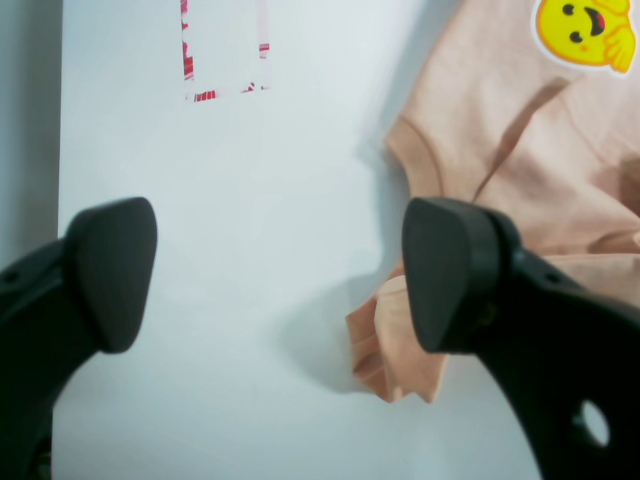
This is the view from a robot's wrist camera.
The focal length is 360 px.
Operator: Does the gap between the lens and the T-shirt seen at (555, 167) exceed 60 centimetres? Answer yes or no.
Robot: no
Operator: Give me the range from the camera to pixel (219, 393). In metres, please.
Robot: approx. 0.284 metres
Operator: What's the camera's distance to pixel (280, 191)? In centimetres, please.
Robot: approx. 30.2 centimetres
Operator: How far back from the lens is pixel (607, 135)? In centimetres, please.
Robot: approx. 26.3 centimetres
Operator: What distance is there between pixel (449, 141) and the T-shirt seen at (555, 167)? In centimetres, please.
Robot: approx. 7.2 centimetres
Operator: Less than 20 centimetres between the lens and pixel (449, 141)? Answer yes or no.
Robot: no
